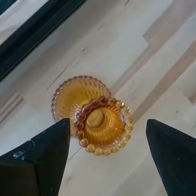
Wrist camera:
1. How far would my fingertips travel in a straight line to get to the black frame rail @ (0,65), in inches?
4.9 inches
